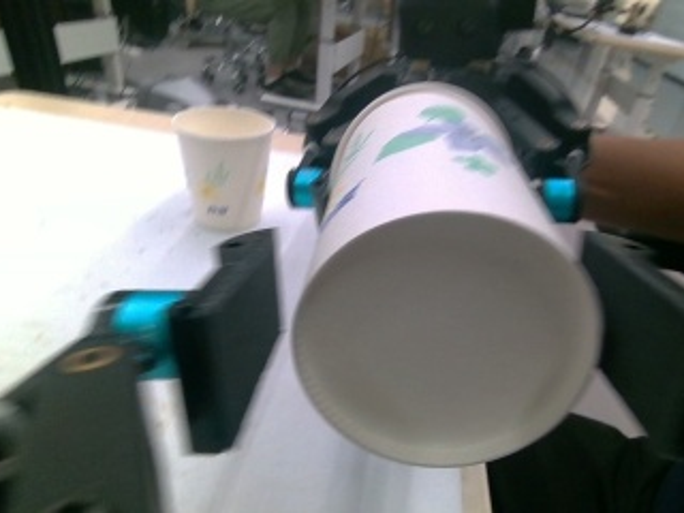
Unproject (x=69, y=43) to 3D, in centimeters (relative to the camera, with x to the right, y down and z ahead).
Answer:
(-116.2, -91.3, 209.4)

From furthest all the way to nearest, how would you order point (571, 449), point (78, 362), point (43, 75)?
1. point (43, 75)
2. point (571, 449)
3. point (78, 362)

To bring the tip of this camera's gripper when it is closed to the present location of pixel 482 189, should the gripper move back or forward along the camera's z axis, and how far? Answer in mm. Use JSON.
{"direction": "back", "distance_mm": 21}

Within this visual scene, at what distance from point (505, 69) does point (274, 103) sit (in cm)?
262.8

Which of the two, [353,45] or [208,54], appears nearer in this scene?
[353,45]

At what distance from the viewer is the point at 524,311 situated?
73mm

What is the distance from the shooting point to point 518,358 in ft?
0.275

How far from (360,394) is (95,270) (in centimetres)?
28.1

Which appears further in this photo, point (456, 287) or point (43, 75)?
point (43, 75)

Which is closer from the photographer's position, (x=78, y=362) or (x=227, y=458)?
(x=78, y=362)

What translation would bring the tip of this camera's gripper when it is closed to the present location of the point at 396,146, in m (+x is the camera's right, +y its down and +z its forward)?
(-0.006, -0.035, 0.006)

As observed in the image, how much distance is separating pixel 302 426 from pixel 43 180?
33.5 cm

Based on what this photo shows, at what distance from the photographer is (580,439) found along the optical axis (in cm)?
35.7

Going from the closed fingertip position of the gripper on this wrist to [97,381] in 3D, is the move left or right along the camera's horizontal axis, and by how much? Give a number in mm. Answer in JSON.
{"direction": "left", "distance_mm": 53}

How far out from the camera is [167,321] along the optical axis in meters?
0.078

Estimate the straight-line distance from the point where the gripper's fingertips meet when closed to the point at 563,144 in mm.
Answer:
105

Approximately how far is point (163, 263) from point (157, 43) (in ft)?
11.965

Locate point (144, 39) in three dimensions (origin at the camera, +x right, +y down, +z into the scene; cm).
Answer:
(-136.6, -151.1, 335.1)

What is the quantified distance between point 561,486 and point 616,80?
3.397 m

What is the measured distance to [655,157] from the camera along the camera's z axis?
0.294m

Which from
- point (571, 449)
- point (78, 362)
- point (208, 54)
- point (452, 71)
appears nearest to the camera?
point (78, 362)

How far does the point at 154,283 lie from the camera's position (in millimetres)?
317

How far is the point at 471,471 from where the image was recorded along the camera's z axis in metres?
0.218

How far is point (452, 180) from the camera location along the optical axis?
0.304 feet

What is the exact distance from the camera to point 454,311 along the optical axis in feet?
0.294

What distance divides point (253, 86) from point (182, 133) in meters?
2.787

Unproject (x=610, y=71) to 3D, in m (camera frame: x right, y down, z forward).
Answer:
(1.798, -1.242, 2.939)
